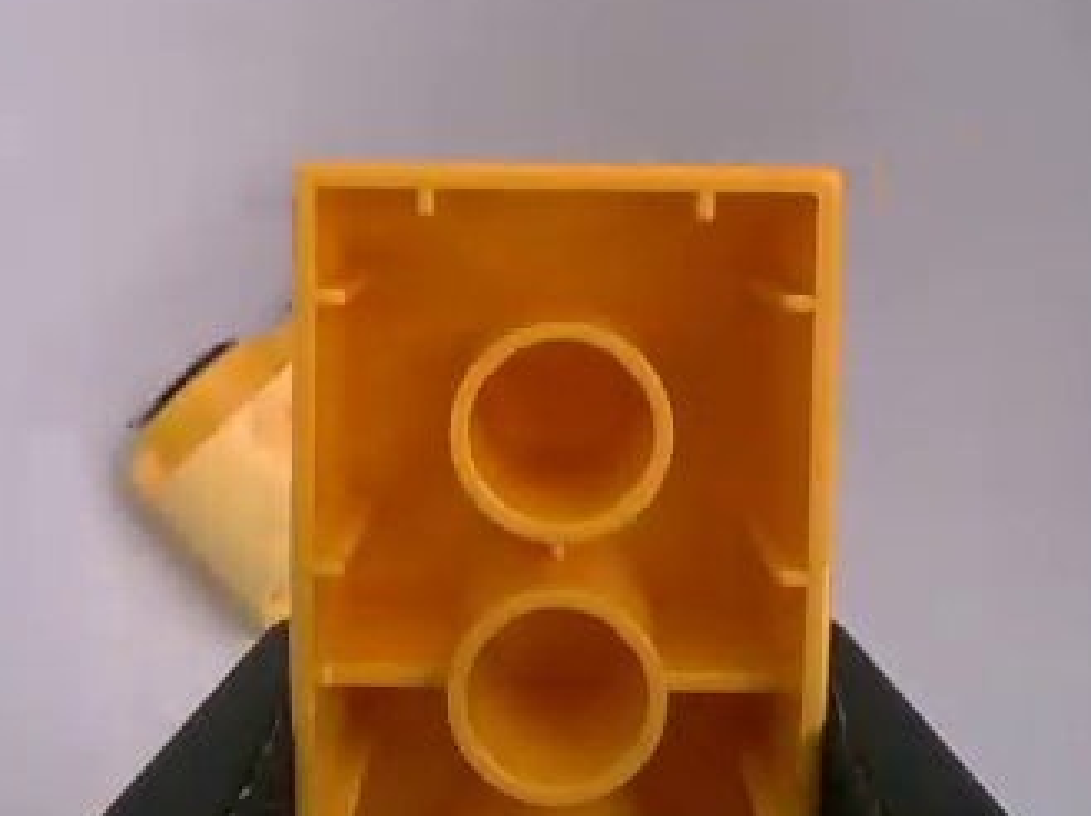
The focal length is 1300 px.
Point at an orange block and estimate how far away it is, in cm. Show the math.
Pixel: (565, 479)
Opposite edges: (293, 586), (826, 591)
Apparent size = √((826 - 293)² + (591 - 586)²) = 533 px
Real size ≈ 3.0 cm
Distance = focal length × real size / apparent size = 1300 × 3.0 / 533 = 7.3 cm
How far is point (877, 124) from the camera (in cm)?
41.0
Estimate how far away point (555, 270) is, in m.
0.078
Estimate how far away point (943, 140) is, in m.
0.418
